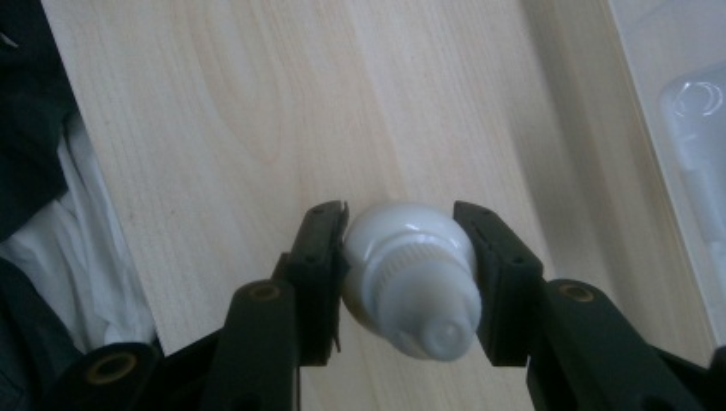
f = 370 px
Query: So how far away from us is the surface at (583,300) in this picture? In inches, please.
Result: 3
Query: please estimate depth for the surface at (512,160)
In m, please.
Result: 0.15
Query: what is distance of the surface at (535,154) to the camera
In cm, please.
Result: 15
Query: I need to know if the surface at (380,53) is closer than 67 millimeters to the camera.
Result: no
